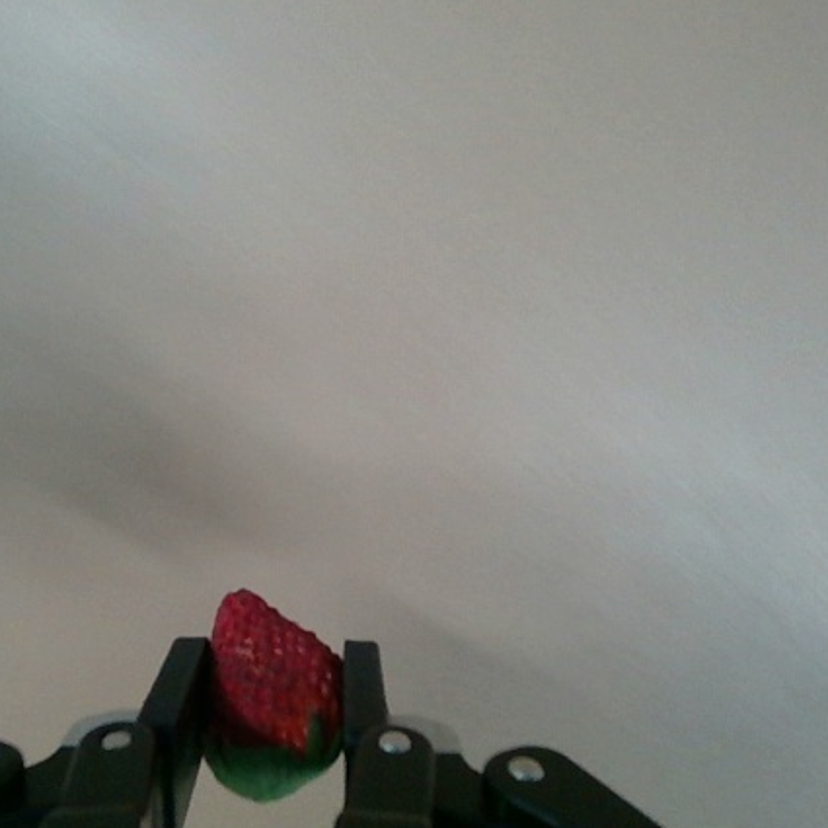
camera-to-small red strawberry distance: 13 centimetres
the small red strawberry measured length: 3 centimetres
